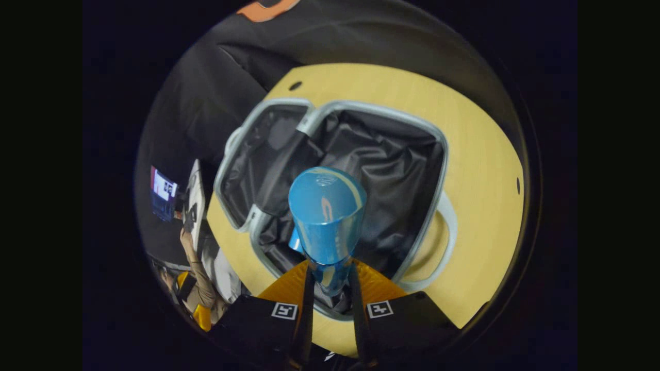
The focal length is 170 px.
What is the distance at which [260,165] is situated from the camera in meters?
0.327

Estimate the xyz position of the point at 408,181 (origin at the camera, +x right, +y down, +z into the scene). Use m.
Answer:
(0.110, -0.012, 0.216)

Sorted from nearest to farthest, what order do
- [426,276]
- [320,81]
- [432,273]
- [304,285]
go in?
1. [304,285]
2. [432,273]
3. [426,276]
4. [320,81]

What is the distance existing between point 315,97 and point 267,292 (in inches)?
19.21

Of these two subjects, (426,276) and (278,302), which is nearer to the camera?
(278,302)

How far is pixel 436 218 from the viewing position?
220 millimetres

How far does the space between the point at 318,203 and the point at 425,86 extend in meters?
0.403

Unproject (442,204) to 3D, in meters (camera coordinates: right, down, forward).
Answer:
(0.155, 0.026, 0.191)

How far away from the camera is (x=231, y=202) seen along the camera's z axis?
1.069ft

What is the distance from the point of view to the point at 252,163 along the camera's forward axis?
13.46 inches

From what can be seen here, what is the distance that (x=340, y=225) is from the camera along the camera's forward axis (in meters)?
0.069

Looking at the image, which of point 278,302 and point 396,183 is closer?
point 278,302

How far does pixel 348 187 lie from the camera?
7.7 centimetres

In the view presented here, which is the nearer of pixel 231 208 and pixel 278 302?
pixel 278 302

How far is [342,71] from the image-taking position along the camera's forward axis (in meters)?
0.392

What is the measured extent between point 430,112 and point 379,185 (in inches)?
8.37

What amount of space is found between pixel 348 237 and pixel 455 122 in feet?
1.056

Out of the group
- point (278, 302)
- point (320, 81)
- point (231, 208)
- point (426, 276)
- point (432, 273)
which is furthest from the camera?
point (320, 81)

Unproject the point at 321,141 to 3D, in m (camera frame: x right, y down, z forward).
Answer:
(-0.018, -0.095, 0.282)

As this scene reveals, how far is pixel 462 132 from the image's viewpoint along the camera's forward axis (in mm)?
214

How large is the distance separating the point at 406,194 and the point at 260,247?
243 millimetres

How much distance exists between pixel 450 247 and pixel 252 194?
360 millimetres

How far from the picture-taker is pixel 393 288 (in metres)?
0.085
